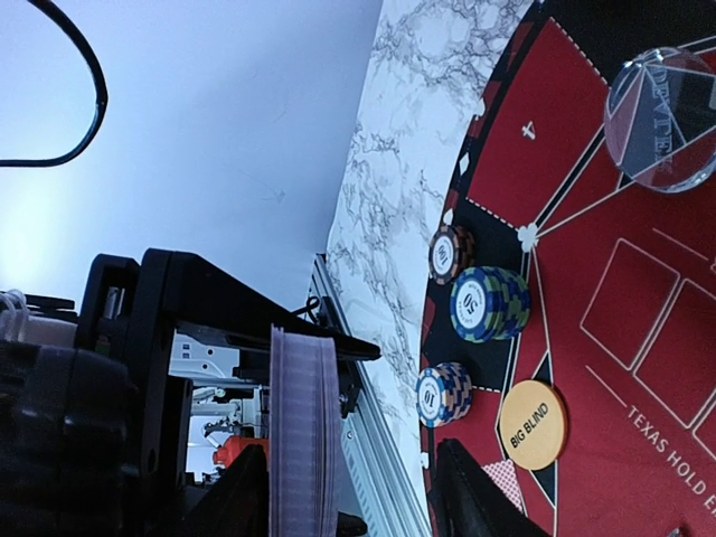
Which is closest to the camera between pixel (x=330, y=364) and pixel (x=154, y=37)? pixel (x=330, y=364)
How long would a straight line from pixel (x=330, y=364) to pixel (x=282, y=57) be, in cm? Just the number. 53.9
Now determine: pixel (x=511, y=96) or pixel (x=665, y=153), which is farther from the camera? pixel (x=511, y=96)
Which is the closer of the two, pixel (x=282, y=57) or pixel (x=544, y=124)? pixel (x=544, y=124)
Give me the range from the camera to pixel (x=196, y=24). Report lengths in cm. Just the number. 45.9
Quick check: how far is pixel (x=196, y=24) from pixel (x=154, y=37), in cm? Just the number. 6.6
